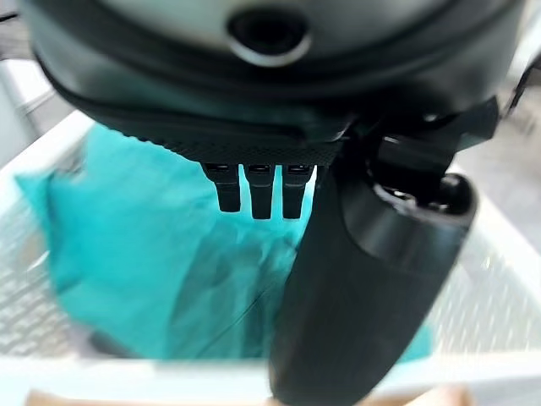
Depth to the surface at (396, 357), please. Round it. 7 centimetres
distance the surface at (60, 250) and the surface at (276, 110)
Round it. 23 centimetres
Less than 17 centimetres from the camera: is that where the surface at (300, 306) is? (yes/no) Yes
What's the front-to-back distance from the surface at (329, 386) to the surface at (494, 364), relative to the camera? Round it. 9 centimetres
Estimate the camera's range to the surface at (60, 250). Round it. 20 centimetres
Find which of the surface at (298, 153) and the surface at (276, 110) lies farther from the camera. The surface at (298, 153)
